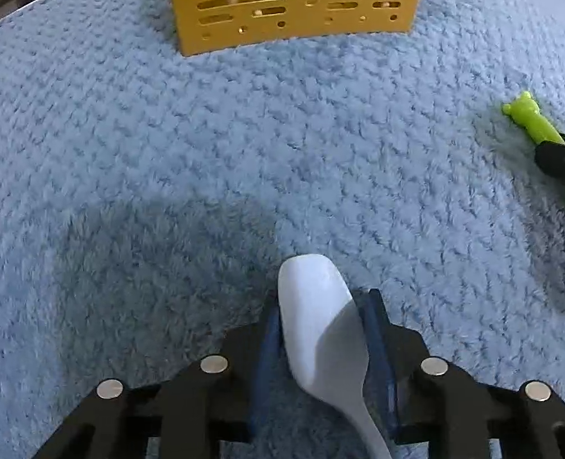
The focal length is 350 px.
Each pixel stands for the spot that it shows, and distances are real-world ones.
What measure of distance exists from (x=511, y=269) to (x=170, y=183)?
0.160 meters

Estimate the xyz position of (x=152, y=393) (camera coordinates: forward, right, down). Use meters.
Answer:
(0.076, -0.033, 0.041)

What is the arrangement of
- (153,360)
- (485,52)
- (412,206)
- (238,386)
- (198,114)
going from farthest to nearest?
(485,52) → (198,114) → (412,206) → (153,360) → (238,386)

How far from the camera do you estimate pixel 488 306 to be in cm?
12.5

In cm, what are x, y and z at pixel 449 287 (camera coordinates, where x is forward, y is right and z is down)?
(13.0, 6.8, 2.5)

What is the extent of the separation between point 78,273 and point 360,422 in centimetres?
12.8

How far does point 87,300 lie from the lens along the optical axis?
0.129 m

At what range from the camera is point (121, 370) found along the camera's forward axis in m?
0.118

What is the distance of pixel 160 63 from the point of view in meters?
0.184

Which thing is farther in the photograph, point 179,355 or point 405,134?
point 405,134

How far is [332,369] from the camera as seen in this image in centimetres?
11.3

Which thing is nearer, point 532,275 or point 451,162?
point 532,275

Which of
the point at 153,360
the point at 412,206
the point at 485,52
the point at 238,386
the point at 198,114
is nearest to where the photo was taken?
the point at 238,386

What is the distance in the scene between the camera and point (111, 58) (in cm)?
18.9

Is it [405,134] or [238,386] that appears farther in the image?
[405,134]

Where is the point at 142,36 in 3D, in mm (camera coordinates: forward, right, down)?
(197, -99, -128)

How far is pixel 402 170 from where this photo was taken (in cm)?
15.2

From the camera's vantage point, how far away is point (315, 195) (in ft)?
0.483

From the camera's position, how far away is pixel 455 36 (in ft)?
0.658

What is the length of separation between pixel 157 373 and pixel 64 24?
0.926 ft

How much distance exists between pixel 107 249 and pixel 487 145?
7.67 inches

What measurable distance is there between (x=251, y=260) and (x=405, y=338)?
68mm

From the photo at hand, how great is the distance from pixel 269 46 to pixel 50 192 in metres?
0.148
